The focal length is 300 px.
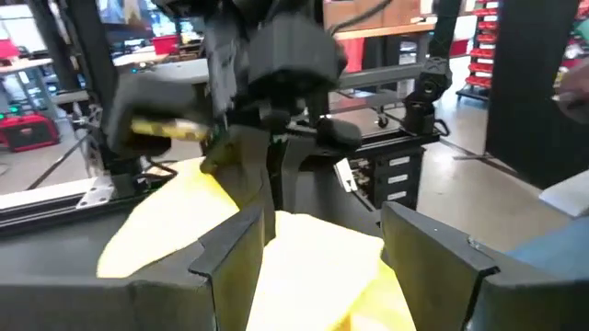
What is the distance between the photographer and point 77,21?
393mm

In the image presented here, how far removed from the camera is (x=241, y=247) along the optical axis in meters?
0.077

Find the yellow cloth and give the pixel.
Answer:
(313, 268)

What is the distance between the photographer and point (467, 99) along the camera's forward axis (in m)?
3.486

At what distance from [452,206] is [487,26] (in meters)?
2.363

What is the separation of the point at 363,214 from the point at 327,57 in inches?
11.33

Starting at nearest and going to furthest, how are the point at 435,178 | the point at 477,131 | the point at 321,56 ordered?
the point at 321,56
the point at 435,178
the point at 477,131

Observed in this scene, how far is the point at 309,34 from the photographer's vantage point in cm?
18.6

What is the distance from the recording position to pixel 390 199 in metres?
0.669

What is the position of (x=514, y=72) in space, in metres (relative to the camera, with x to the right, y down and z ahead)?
(1.357, -0.599, 1.835)

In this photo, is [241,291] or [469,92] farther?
[469,92]

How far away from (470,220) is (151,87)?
1869 millimetres

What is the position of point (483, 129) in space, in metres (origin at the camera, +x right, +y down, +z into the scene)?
(1.777, -0.373, 2.815)

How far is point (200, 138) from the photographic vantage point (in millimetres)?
202

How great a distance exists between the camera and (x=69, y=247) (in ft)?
1.404

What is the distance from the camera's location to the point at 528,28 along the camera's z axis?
1.680 m

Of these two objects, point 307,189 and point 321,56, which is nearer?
point 321,56
